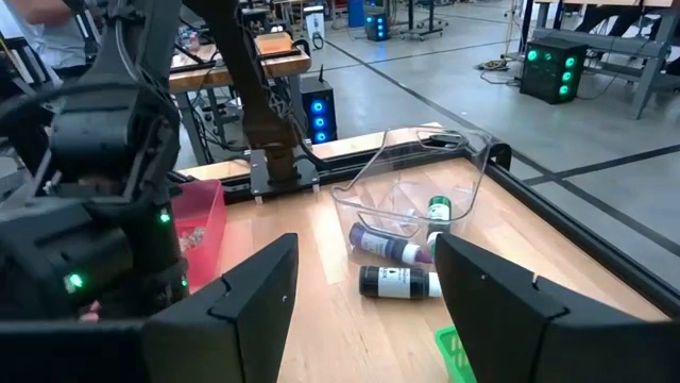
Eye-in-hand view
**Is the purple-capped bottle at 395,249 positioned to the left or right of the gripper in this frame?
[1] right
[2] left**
1

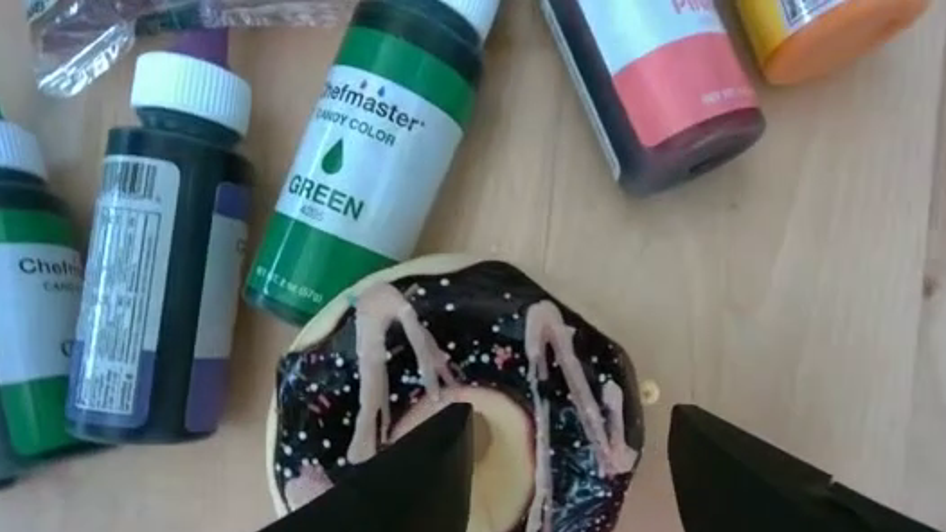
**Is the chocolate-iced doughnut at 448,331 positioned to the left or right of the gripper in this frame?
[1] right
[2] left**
2

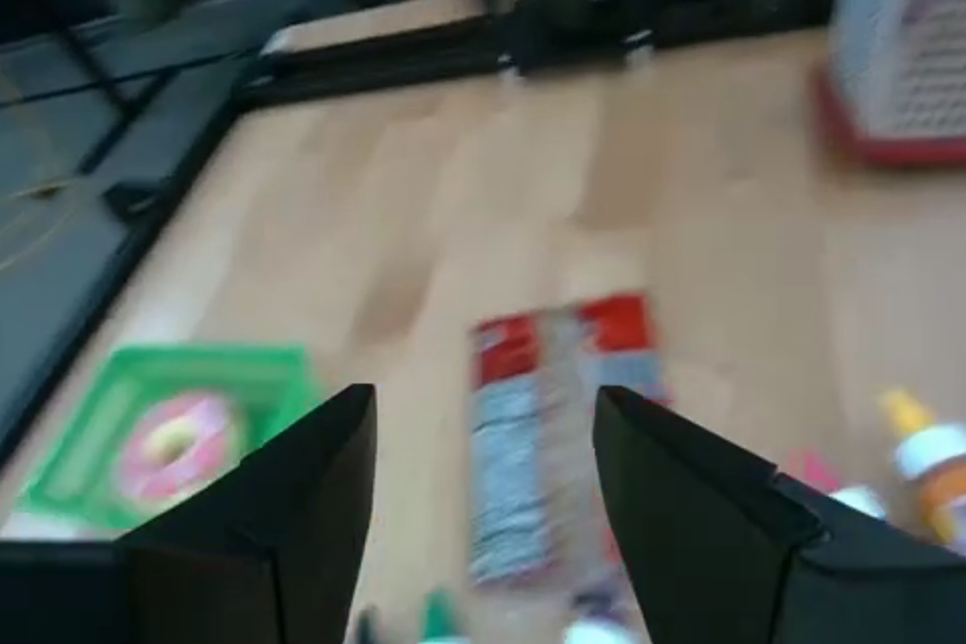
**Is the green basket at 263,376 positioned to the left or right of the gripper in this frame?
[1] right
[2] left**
2

